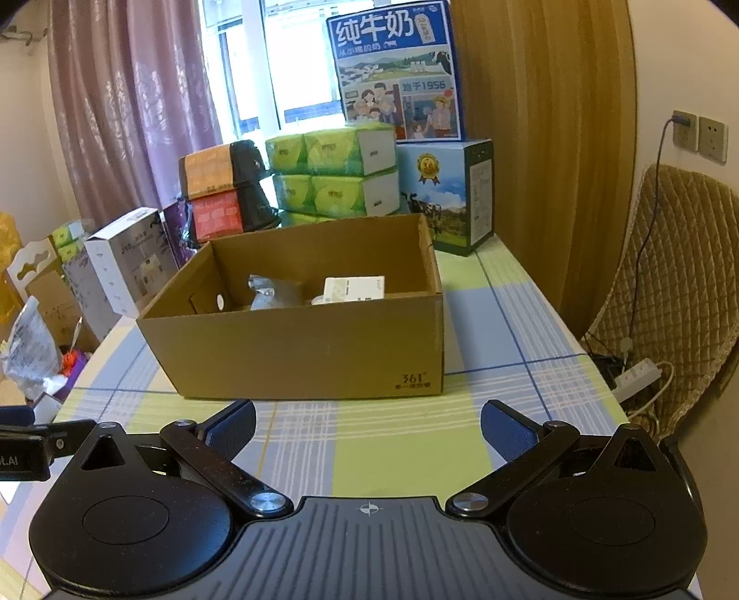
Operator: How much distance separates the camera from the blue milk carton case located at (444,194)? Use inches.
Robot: About 22.1 in
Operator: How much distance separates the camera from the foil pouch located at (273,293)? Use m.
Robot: About 0.402 m
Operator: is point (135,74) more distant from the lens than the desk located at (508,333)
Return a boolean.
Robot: True
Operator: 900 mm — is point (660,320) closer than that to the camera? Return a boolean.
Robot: True
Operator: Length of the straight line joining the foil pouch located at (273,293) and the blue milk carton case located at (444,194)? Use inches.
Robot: About 13.6 in
